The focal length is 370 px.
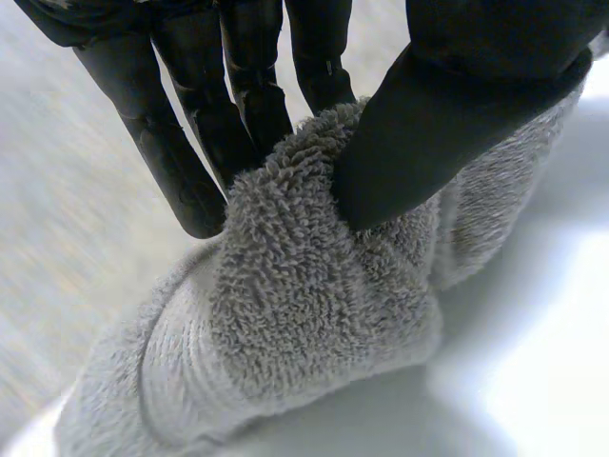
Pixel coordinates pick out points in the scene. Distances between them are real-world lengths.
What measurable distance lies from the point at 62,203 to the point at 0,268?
0.133 m

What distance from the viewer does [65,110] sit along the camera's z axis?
22.95 inches

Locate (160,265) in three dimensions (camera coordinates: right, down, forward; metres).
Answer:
(-0.257, 0.059, 0.661)

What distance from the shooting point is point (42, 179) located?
1.903 ft

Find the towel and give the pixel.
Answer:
[304, 315]

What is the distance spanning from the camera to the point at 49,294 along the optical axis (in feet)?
1.964

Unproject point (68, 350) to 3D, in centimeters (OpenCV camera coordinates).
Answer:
(-39.6, 19.9, 61.8)

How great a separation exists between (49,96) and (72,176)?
125mm

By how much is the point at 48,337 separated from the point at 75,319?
0.156 feet

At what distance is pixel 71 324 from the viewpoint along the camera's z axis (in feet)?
2.019

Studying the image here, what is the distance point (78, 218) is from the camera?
0.605 metres

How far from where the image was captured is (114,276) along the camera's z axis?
634 mm

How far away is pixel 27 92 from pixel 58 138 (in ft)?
0.247

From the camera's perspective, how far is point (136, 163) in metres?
0.630

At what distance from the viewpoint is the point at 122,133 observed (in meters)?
0.617
